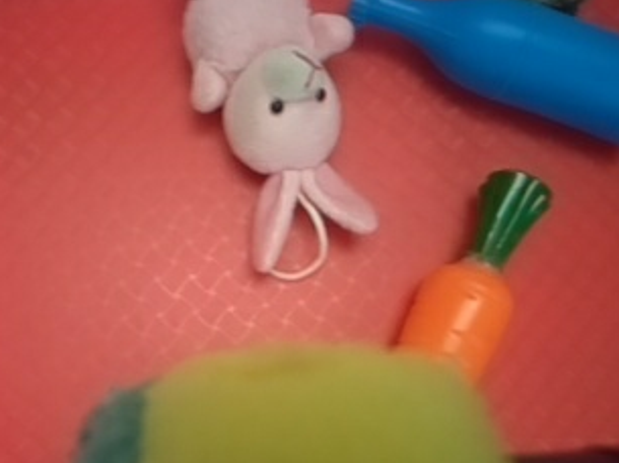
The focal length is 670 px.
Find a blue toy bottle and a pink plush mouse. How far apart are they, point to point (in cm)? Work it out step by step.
Blue toy bottle: at (555, 65), depth ≈ 19.6 cm
Pink plush mouse: at (256, 43), depth ≈ 19.1 cm
Offset across the image ≈ 8.9 cm
Depth offset = 19.6 − 19.1 = 0.5 cm
Distance = √(offset across the image² + depth offset²) = √(8.9² + 0.5²) = 8.9 cm
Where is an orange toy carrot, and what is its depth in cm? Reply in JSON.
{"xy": [459, 313], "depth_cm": 18.9}
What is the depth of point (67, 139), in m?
0.215
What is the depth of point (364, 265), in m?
0.216
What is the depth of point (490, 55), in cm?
19.7
